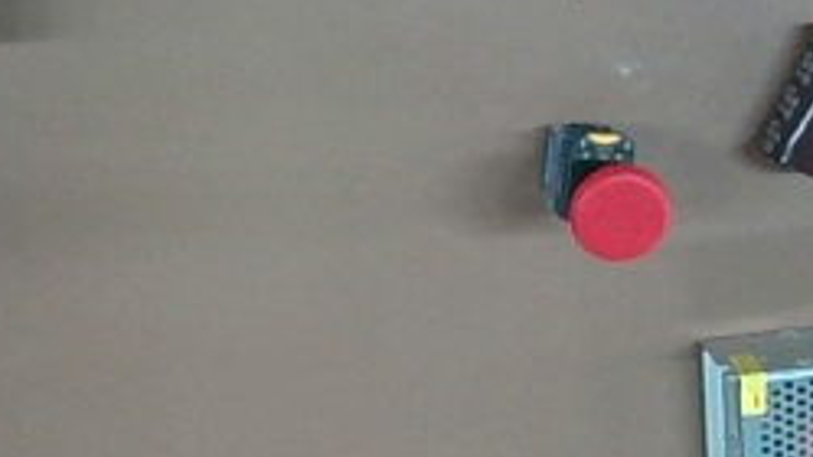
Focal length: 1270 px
By my estimate, the red button located at (621, 210) is four hundred eighty-seven millimetres from the camera.
The red button located at (621, 210) has a width of thirty-nine millimetres.
